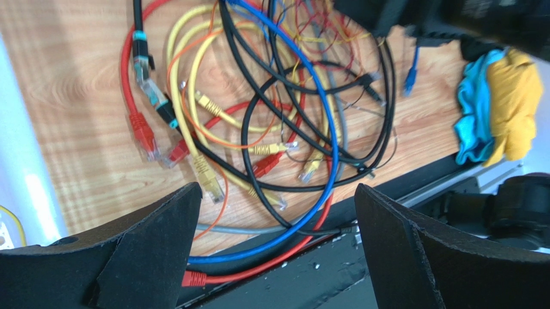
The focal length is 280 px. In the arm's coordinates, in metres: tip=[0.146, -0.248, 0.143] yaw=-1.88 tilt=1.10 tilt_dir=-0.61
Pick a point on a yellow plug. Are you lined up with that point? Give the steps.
Yellow plug: at (205, 173)
Going straight down, the gripper lands at: (218, 194)
Gap right in the picture ≈ -0.012 m
Gap up in the picture ≈ 0.017 m
Picture right, in the arm's axes = (cos(yaw), sin(yaw)) = (cos(-1.88), sin(-1.88)) = (-0.304, -0.953)
Picture up, in the arm's axes = (-sin(yaw), cos(yaw)) = (0.953, -0.304)
Move = gap right × picture right + gap up × picture up = -0.012 × (-0.304, -0.953) + 0.017 × (0.953, -0.304) = (0.020, 0.006) m
Target = tip + move = (0.146, -0.248) + (0.020, 0.006) = (0.166, -0.242) m
Distance to move = √(0.020² + 0.006²) = 0.021 m
Lined up (within 0.02 m)? 0.021 ≥ 0.02, so no
